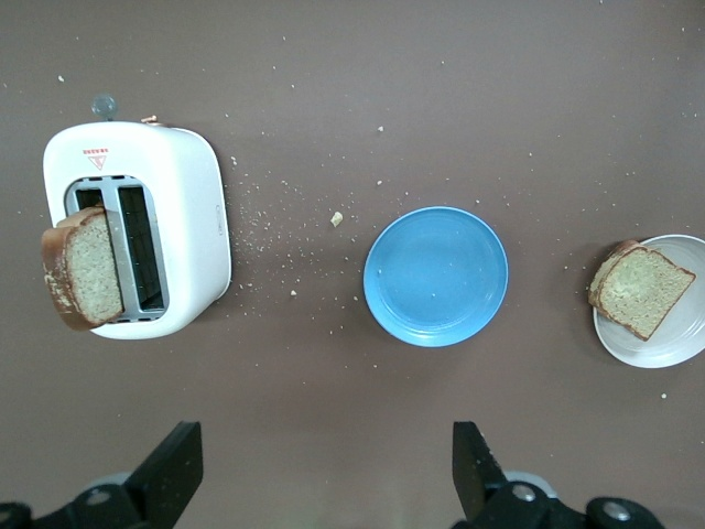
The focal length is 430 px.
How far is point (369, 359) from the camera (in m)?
0.63
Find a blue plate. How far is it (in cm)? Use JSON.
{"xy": [436, 270], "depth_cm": 59.6}
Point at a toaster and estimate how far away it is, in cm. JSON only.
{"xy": [152, 175], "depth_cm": 41.1}
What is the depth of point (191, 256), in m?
0.44
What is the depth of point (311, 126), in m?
0.56
